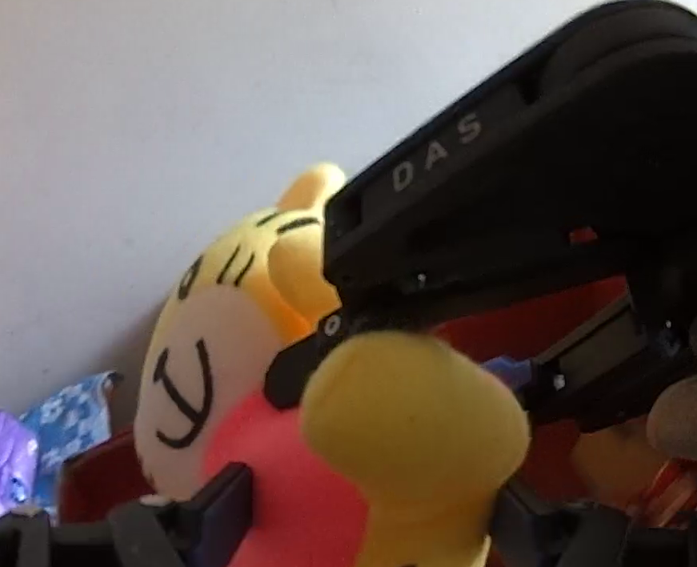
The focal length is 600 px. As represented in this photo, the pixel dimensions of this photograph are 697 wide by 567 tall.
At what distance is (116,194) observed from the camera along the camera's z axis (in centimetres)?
58.8

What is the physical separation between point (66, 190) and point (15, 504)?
31.7 centimetres

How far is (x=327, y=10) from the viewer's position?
1.792ft

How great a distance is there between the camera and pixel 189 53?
537mm

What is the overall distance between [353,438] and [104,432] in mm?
474

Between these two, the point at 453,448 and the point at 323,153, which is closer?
the point at 453,448

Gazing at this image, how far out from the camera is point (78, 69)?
0.517 metres

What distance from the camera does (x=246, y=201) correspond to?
24.64 inches

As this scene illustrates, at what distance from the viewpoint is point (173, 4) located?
50.9cm

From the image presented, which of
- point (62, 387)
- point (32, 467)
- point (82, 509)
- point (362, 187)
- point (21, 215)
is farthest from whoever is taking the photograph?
point (62, 387)

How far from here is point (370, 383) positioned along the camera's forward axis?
114mm

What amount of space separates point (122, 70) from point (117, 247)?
191 millimetres

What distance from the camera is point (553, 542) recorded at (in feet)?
0.305

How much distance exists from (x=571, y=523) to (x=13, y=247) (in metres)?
0.644

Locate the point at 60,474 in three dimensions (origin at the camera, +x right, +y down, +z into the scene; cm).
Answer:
(-14.8, 9.4, 26.6)

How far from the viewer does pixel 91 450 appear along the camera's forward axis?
279 millimetres

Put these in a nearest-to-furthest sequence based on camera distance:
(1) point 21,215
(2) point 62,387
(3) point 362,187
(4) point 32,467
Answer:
(3) point 362,187, (4) point 32,467, (1) point 21,215, (2) point 62,387

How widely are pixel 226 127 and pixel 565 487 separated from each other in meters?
0.464

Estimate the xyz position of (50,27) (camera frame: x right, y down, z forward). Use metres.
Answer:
(-0.289, -0.252, 0.488)

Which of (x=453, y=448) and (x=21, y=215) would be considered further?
(x=21, y=215)

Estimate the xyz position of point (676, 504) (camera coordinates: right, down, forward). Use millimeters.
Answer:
(150, 99, 229)

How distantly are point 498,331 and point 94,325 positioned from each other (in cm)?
52.0
